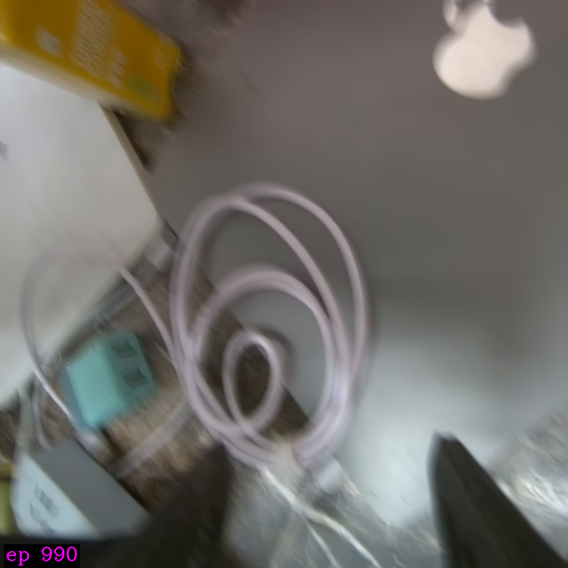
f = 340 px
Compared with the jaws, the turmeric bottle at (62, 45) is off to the left.
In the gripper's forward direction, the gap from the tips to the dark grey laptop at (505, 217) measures 5.7 cm.
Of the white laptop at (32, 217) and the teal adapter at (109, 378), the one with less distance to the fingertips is the teal adapter.
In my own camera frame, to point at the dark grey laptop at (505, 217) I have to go up.
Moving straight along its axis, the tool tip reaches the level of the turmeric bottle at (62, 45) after 10.4 cm.
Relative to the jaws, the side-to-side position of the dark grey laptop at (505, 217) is 6.3 cm to the right.
